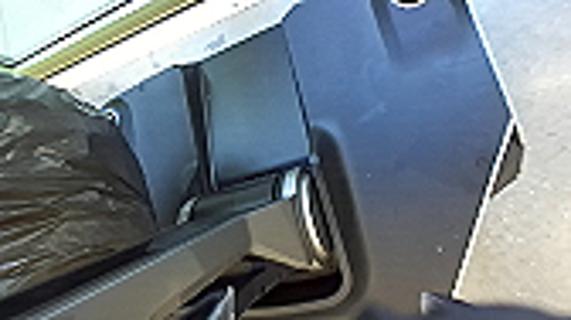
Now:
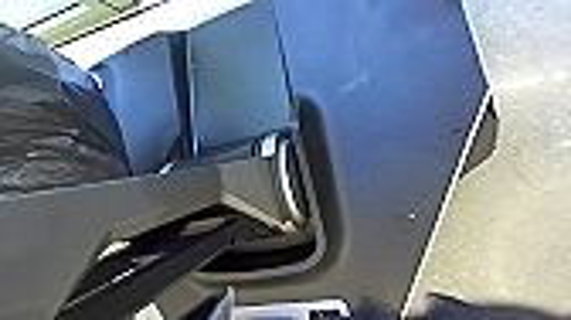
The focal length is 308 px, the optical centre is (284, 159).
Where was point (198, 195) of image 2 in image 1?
[229, 253]
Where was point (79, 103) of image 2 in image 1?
[104, 154]
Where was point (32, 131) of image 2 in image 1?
[60, 191]
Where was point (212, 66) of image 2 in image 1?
[226, 97]
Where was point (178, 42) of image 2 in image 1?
[192, 75]
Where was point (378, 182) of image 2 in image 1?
[402, 214]
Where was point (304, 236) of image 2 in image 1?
[329, 267]
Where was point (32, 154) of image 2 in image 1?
[62, 216]
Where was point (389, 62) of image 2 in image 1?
[406, 93]
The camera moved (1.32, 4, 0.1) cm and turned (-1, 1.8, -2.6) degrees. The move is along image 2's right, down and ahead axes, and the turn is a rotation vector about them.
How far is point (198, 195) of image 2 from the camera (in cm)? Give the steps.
In image 1: (229, 253)
Lens distortion: small
Corrected for the turn = (229, 253) rotated by (1, -1.8, 2.6) degrees = (215, 245)
Disparity in y = 245 - 195 = 50 px
Pixels from centre = 245 - 159 = 86 px
Depth = (focal length * move down - pixels from centre * move ahead) / disparity = (308 * 4 - 86 * 0.1) / 50 = (1232 - 8.6) / 50 = 1223.4 / 50 = 24.5 cm
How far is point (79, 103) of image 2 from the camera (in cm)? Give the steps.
In image 1: (104, 154)
Lens distortion: small
Corrected for the turn = (104, 154) rotated by (1, -1.8, 2.6) degrees = (91, 140)
Disparity in y = 140 - 103 = 37 px
Pixels from centre = 140 - 159 = -19 px
Depth = (focal length * move down - pixels from centre * move ahead) / disparity = (308 * 4 - (-19) * 0.1) / 37 = (1232 - (-1.9)) / 37 = 1233.9 / 37 = 33.3 cm
